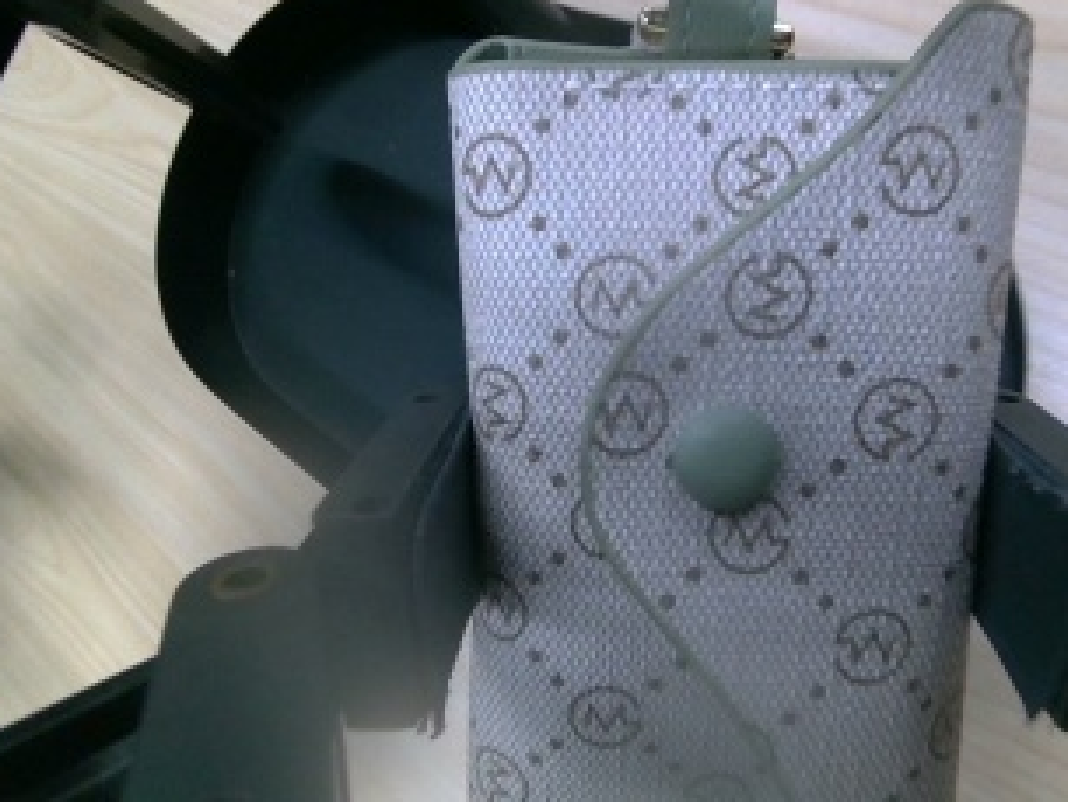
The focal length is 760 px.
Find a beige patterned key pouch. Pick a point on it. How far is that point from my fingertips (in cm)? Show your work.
Where the fingertips would meet: at (699, 425), depth ≈ 11.2 cm
Beige patterned key pouch: at (737, 208), depth ≈ 7.0 cm
Ahead = object depth − fingertip depth = 7.0 − 11.2 = -4.2 cm
Right of the fingertips ≈ 0.0 cm
Down from the fingertips ≈ -2.2 cm
Distance = √(ahead² + right² + down²) = √((-4.2)² + 0.0² + (-2.2)²) = 4.7 cm
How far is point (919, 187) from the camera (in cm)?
6.8
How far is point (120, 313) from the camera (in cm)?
32.0
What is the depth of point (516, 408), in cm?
7.7
